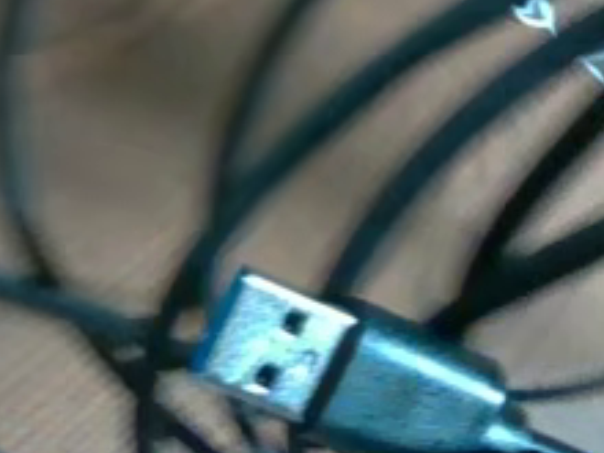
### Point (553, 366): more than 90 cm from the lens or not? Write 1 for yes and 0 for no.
0

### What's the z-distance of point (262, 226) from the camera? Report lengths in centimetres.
42.6 cm

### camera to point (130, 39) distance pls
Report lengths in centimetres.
41.8 cm

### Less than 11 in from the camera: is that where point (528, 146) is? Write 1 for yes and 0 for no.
0

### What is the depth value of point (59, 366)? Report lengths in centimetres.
31.9 cm

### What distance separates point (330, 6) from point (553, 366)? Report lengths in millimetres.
249 mm

